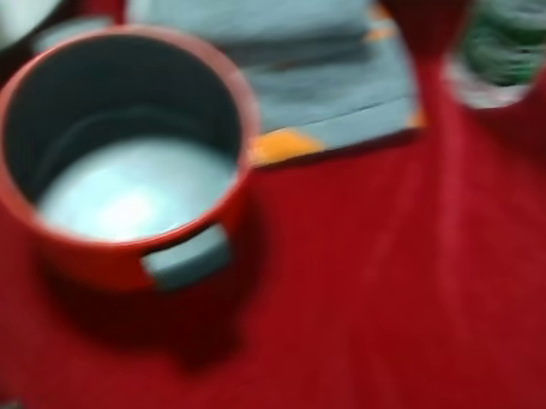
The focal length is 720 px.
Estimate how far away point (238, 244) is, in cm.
45.9
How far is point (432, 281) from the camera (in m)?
0.463
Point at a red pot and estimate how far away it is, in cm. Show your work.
Location: (132, 89)
Endpoints: (93, 285), (139, 26)
Apparent span = √((139 - 93)² + (285 - 26)²) = 263 px
Actual span ≈ 15.8 cm
Depth = focal length · actual span / apparent span = 720 · 15.8 / 263 = 43.3 cm
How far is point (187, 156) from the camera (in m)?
0.478
